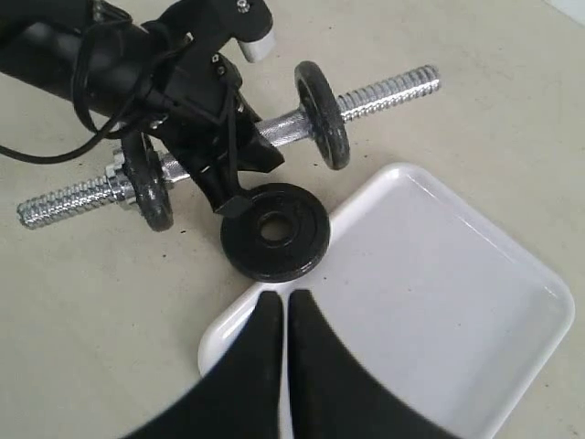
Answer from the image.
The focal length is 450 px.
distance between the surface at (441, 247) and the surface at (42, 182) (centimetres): 35.6
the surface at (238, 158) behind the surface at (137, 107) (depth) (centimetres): 6.1
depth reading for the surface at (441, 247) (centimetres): 39.3
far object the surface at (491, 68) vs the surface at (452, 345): surface at (491, 68)
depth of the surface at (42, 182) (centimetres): 40.4
